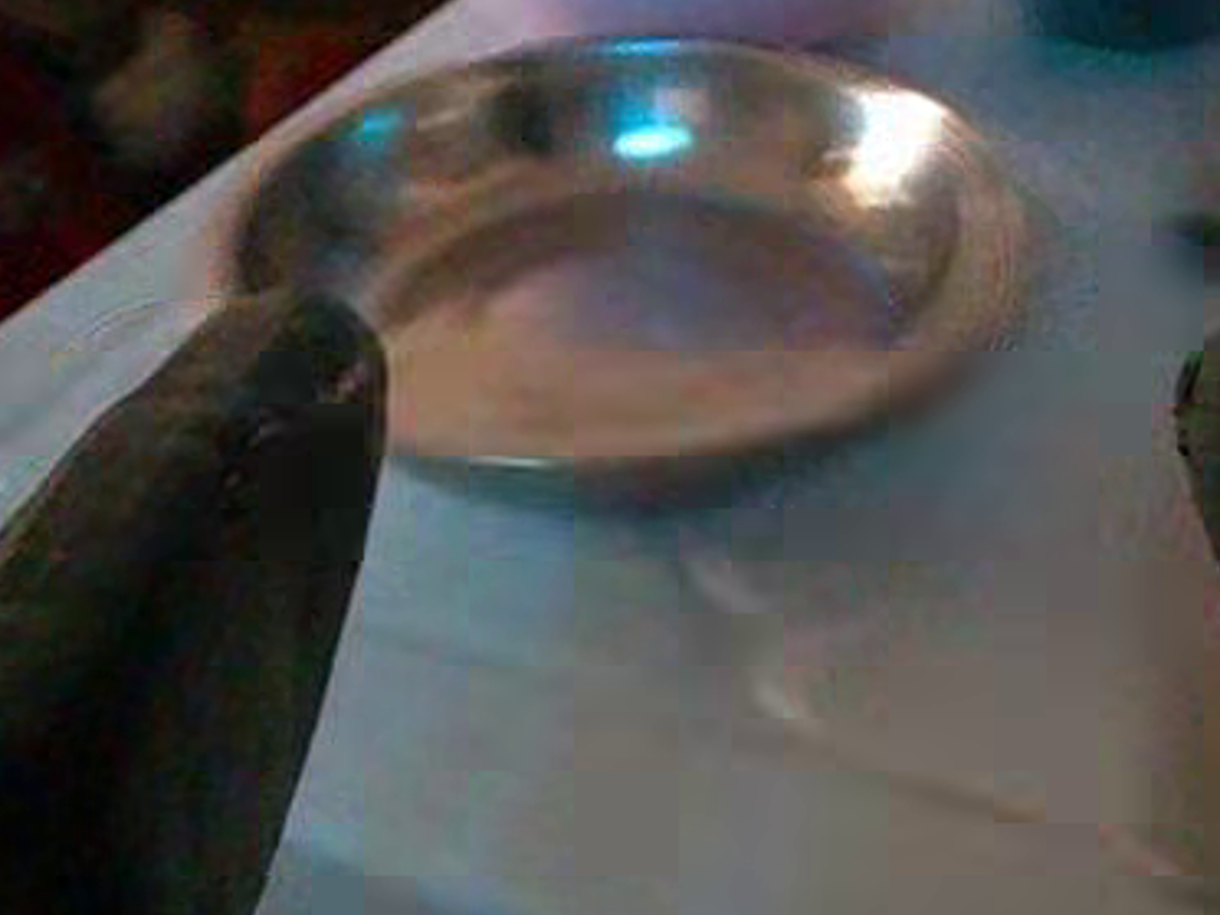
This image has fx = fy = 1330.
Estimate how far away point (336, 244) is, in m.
0.252
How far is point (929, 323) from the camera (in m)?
0.216
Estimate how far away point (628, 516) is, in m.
0.200
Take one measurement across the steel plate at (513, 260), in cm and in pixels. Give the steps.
Real span ~ 13.5 cm
Edge pixels: (231, 260), (1028, 260)
Span in pixels = 1028 - 231 = 797 px
